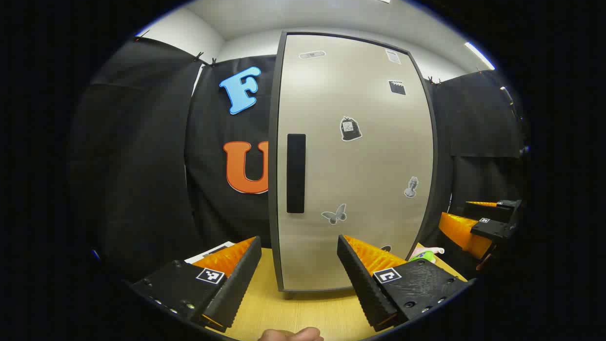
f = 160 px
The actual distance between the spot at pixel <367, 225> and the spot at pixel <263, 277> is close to 509 millimeters.
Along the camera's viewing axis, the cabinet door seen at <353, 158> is 262 millimeters out.
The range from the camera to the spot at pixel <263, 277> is 476 millimeters.
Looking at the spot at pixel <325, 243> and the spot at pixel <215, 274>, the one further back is the spot at pixel <325, 243>.
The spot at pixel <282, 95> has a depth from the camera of 254 millimeters.
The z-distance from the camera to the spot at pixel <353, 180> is 265 millimeters.
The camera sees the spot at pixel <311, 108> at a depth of 256 millimeters.
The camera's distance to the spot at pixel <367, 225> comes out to 274 millimeters.
